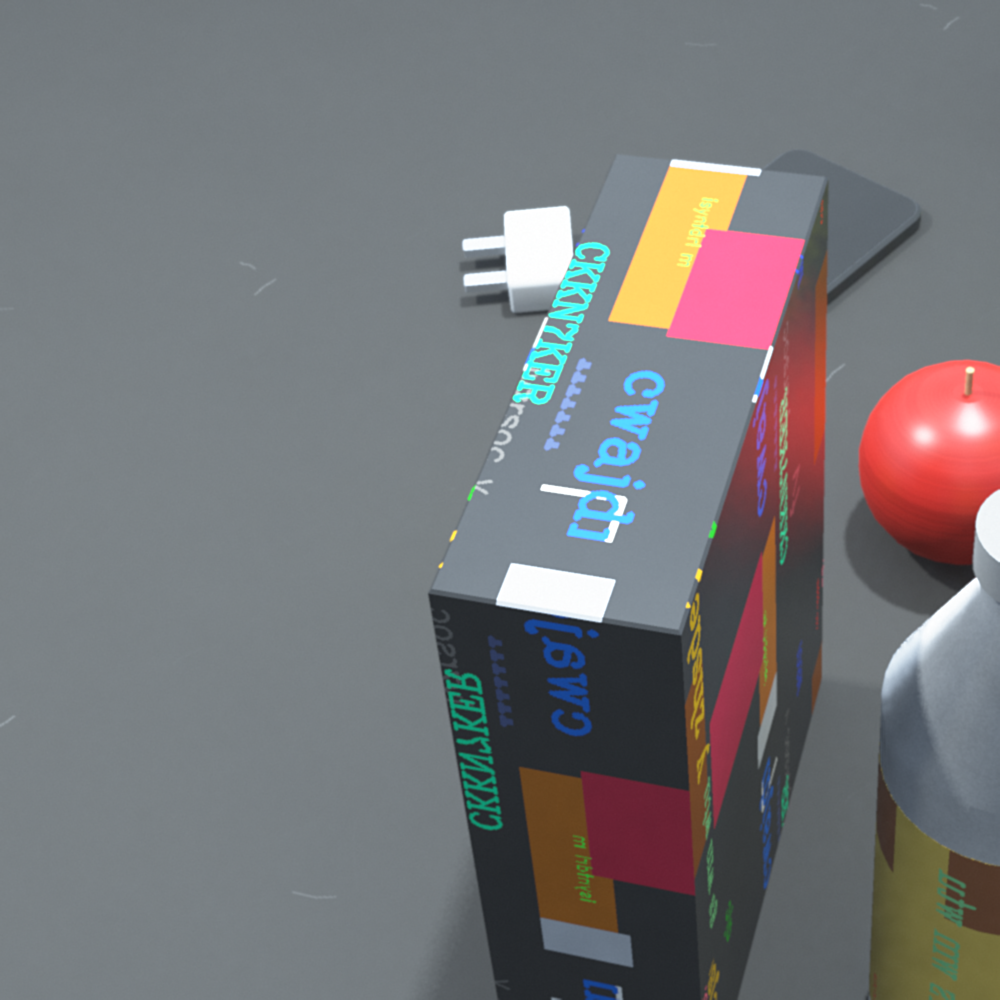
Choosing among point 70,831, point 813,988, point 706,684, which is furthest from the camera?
point 70,831

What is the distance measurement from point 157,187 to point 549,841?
1.606ft

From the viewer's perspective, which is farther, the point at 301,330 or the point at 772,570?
the point at 301,330

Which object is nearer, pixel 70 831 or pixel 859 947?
pixel 859 947

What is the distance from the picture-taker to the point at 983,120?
95.4cm

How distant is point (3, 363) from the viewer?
0.903 meters

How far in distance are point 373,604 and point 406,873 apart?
116 mm

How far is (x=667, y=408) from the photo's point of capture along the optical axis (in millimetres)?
545

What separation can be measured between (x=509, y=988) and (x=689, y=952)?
0.064 m

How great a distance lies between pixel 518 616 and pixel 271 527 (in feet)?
1.080

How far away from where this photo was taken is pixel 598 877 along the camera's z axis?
573mm

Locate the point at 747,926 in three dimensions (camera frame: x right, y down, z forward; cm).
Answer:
(7.3, 12.5, 66.6)

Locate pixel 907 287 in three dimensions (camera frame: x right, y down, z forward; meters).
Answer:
(0.159, -0.083, 0.884)

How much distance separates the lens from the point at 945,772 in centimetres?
53.7

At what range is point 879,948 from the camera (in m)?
0.618

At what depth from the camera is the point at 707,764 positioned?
554 mm

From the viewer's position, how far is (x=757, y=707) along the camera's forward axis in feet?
2.036

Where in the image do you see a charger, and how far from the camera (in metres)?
(528, 258), 0.890 metres
